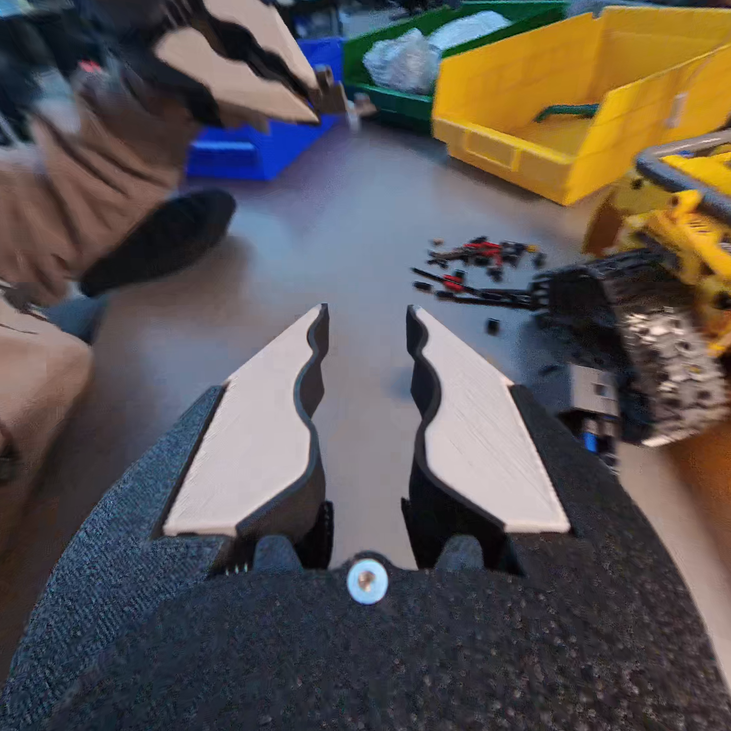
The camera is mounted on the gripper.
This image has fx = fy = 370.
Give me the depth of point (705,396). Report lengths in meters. 0.176m
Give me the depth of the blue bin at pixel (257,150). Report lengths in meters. 0.442m
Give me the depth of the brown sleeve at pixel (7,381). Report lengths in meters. 0.220m
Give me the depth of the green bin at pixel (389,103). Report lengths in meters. 0.520m
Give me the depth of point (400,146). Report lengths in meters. 0.504m
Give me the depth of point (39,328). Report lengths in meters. 0.259m
